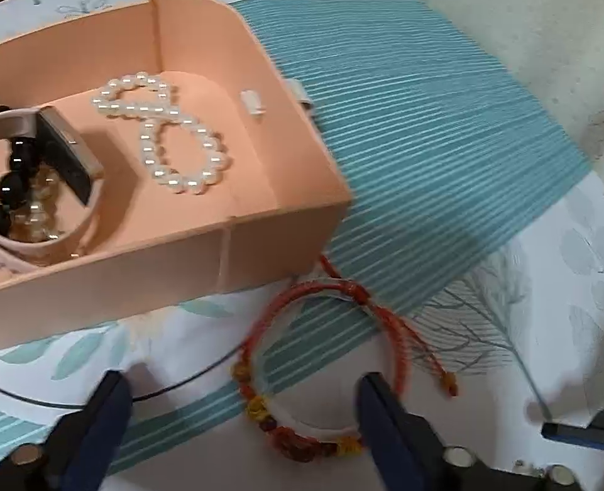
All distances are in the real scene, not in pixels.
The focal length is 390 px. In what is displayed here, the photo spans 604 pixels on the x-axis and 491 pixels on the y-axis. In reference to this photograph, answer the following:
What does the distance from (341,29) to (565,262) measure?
0.209 m

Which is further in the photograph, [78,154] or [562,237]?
[562,237]

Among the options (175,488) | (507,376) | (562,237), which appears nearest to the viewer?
(175,488)

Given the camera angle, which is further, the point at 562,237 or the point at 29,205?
the point at 562,237

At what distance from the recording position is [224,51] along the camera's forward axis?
6.14 inches

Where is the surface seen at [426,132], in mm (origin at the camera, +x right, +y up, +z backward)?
(72, 64, -206)

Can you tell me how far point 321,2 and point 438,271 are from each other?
226 mm

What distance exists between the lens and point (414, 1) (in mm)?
309

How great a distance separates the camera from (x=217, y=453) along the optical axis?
10.9cm

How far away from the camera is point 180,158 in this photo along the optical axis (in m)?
0.156

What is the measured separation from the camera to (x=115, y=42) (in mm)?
151

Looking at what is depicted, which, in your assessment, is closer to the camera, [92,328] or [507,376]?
[92,328]

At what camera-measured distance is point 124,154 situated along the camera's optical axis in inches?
5.96

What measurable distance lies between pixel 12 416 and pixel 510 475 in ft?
0.493

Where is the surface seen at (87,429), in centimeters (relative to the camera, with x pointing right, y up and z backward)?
(-4.8, -4.2, -7.1)

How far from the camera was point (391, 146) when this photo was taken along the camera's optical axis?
0.193m

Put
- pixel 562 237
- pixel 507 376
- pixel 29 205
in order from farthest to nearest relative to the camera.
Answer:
1. pixel 562 237
2. pixel 507 376
3. pixel 29 205

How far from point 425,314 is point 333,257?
0.045 meters

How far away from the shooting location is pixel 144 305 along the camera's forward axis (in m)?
0.119

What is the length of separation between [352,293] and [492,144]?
15.3 centimetres

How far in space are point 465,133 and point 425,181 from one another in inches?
2.42

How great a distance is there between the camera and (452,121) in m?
0.219

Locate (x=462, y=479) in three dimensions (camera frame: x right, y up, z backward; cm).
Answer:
(3.5, -4.6, -6.4)
